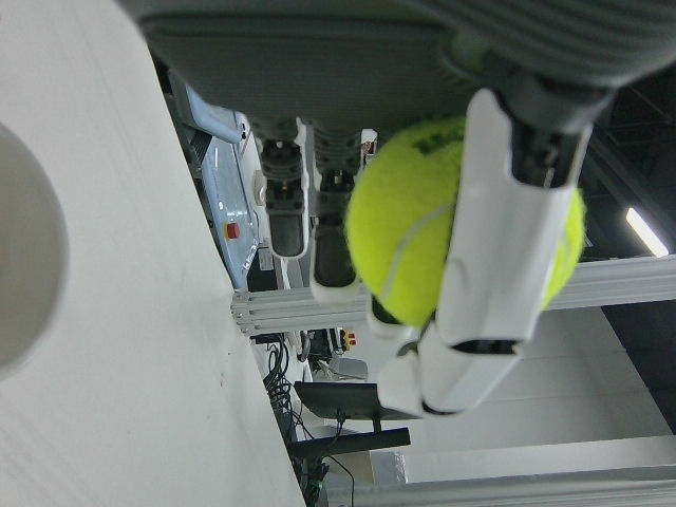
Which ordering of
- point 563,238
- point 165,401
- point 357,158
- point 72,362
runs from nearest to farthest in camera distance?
point 563,238 < point 357,158 < point 72,362 < point 165,401

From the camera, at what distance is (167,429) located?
0.477m

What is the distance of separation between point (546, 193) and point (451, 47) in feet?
0.088

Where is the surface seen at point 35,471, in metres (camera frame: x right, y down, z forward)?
(-0.183, 0.132, 0.292)

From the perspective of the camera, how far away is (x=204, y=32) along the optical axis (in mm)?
77

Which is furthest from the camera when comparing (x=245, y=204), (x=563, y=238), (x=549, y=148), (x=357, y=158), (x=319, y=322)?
(x=245, y=204)

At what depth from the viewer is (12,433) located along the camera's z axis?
276 mm

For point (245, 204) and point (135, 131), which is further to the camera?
point (245, 204)

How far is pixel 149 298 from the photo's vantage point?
18.44 inches

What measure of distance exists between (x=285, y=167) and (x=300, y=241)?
0.035m

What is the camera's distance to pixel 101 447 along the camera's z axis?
36.3 cm

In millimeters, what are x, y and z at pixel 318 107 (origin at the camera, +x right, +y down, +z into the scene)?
(-4, -27, 91)

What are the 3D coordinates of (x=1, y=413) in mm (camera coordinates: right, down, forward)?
(-187, 90, 270)

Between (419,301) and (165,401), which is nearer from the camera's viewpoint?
(419,301)

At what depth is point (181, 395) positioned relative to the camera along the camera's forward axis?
1.694 feet

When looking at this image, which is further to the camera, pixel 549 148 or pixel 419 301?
pixel 419 301

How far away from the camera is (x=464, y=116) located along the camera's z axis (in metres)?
0.095

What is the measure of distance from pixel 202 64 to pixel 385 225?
1.79 inches

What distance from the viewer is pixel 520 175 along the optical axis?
7.3 cm

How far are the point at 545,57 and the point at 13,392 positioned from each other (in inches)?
12.74

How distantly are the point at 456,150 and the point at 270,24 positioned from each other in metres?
0.040

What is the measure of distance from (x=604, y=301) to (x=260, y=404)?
556 mm

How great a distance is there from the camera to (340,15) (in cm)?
7.3
